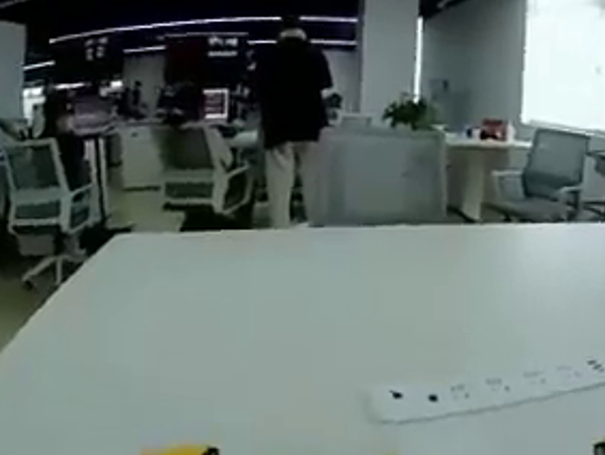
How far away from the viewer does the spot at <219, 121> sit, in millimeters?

Somewhere near 3235mm.

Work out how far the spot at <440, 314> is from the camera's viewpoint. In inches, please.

Roughly 21.6in.

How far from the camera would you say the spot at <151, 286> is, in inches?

Approximately 26.1in.

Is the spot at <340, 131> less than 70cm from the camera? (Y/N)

N

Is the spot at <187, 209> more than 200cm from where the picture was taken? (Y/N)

Y

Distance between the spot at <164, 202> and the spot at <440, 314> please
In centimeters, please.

Roughly 254.0cm in a straight line.

